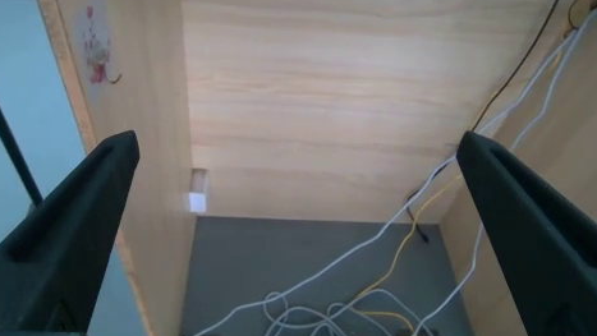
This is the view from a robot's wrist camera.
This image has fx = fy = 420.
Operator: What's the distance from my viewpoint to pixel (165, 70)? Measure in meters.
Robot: Approximately 0.66 m.
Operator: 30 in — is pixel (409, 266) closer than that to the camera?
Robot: No.
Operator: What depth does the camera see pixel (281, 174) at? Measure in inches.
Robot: Approximately 46 in.
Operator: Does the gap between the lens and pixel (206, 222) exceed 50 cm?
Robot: Yes.
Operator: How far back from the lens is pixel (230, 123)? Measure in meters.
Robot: Approximately 1.01 m.
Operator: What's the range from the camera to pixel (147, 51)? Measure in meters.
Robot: Approximately 0.53 m.
